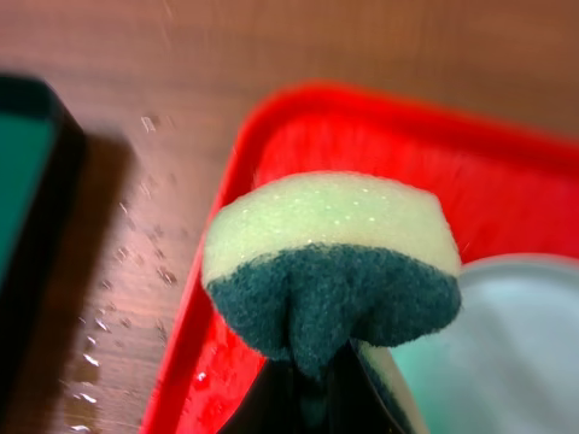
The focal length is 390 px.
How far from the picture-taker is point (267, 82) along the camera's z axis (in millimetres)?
258

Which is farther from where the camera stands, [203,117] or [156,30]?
[156,30]

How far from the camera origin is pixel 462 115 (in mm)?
244

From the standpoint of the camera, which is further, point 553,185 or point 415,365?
point 553,185

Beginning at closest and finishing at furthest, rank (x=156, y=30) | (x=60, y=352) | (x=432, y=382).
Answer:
(x=432, y=382), (x=60, y=352), (x=156, y=30)

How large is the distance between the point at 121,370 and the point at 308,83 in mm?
203

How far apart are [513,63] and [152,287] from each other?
0.271 meters

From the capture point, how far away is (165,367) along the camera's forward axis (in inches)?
7.77

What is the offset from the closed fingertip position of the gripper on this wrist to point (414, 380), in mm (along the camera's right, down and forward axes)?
(60, 51, 104)

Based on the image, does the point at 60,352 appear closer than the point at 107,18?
Yes

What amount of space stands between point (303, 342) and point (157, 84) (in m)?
0.232

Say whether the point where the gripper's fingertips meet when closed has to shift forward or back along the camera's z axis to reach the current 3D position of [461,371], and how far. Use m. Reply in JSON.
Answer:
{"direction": "forward", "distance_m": 0.103}

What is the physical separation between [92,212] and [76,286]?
43 millimetres

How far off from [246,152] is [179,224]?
0.191 ft

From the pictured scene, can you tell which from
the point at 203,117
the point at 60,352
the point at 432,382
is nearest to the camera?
the point at 432,382

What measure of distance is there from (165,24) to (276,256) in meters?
0.260

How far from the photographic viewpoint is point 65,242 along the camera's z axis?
23.4cm

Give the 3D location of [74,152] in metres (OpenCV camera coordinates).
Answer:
(-0.123, -0.037, 0.232)

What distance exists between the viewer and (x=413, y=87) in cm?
25.2

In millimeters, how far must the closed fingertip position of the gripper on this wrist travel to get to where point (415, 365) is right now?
129

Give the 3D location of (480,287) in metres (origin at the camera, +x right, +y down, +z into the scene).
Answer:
(0.105, 0.039, 0.207)

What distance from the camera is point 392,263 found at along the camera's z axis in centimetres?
7.2

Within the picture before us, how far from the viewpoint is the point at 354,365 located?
0.075 meters

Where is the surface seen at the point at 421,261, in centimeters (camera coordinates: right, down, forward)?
(2.5, 0.8, 7.3)

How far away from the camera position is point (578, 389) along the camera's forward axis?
19.2 cm

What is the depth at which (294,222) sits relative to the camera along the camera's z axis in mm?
74

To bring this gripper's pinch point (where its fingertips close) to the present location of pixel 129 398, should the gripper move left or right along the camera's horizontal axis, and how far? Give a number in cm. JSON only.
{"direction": "left", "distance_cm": 9.0}
